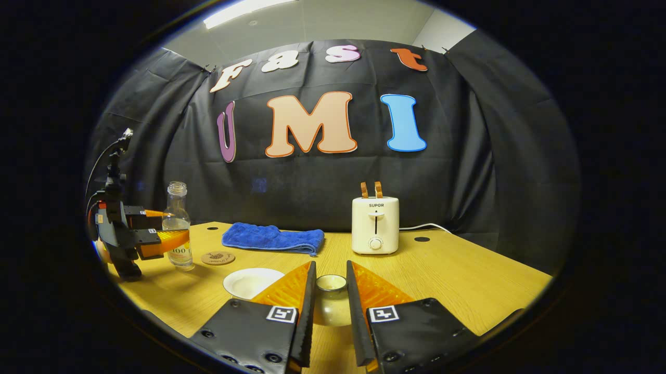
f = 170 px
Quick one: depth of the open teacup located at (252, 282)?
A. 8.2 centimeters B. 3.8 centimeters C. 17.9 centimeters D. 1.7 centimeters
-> C. 17.9 centimeters
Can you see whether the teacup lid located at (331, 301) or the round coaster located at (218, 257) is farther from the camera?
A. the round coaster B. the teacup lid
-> A. the round coaster
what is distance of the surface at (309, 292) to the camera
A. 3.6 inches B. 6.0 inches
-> A. 3.6 inches
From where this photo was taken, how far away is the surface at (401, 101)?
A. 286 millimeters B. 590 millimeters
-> B. 590 millimeters
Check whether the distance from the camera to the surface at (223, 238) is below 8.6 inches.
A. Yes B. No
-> B. No
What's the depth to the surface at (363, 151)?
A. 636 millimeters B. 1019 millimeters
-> A. 636 millimeters
